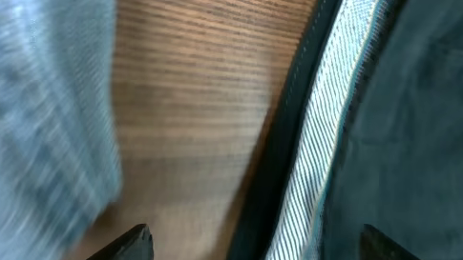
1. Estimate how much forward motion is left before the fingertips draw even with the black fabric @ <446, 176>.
It's 9.7 centimetres.
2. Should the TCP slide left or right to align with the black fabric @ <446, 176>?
Pretty sure it's right.
